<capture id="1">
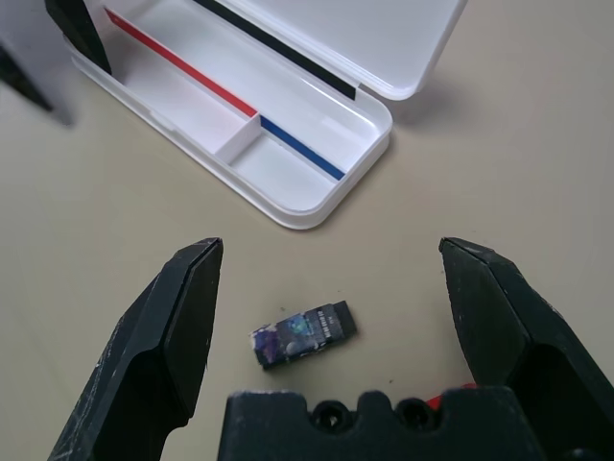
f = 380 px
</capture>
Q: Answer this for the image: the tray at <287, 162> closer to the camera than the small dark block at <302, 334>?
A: No.
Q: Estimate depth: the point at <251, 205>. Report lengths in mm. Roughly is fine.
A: 195 mm.
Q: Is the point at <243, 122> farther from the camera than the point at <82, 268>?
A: Yes.
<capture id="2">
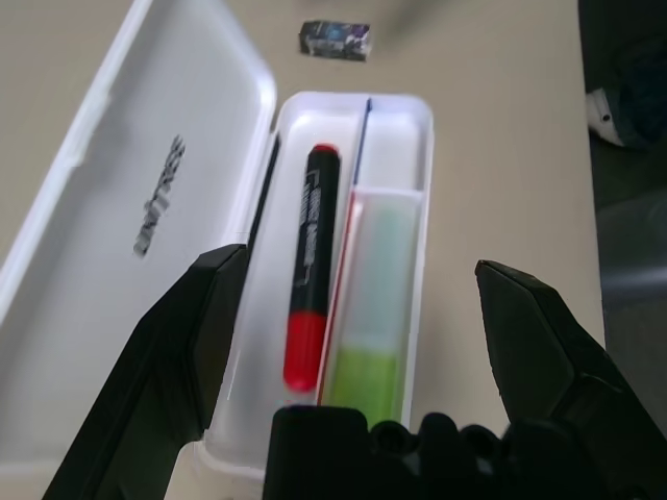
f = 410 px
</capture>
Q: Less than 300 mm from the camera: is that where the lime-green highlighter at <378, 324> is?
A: Yes.
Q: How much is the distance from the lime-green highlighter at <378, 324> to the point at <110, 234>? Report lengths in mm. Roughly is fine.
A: 114 mm.
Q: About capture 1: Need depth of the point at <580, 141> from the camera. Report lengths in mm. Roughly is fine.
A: 210 mm.
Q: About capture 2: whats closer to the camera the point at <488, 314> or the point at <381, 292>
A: The point at <488, 314>.
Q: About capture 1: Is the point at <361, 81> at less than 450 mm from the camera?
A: Yes.
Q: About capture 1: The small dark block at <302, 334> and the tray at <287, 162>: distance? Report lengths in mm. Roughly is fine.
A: 90 mm.
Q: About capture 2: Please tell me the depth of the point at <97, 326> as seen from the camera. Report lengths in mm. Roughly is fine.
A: 142 mm.
